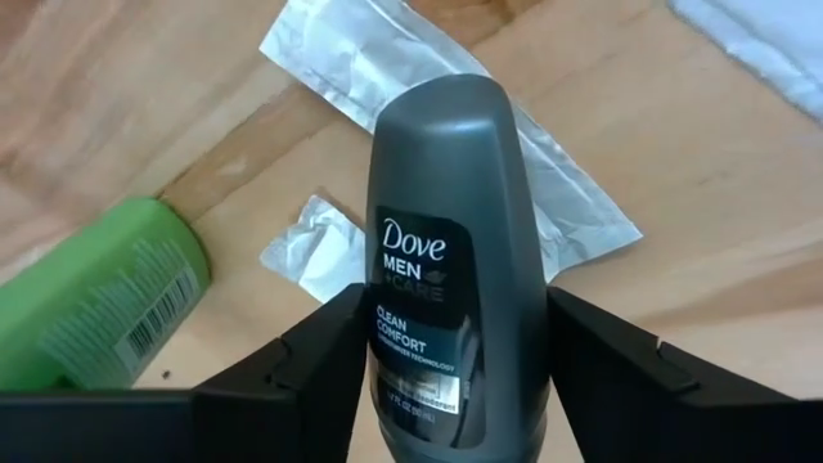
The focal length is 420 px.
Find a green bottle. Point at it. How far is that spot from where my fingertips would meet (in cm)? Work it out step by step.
Where the fingertips would meet: at (453, 307), depth ~ 11.0 cm
Green bottle: at (97, 302), depth ~ 9.2 cm
Forward = object depth - fingertip depth = 9.2 - 11.0 = -1.8 cm
Right of the fingertips ~ -8.1 cm
Down from the fingertips ~ -0.4 cm
Straight-line distance = sqrt(forward**2 + right**2 + down**2) = sqrt((-1.8)**2 + (-8.1)**2 + (-0.4)**2) = 8.3 cm
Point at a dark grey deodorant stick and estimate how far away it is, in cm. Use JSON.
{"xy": [452, 245], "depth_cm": 7.9}
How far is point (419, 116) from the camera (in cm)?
7.7
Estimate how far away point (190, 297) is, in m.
0.119
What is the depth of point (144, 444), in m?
0.035
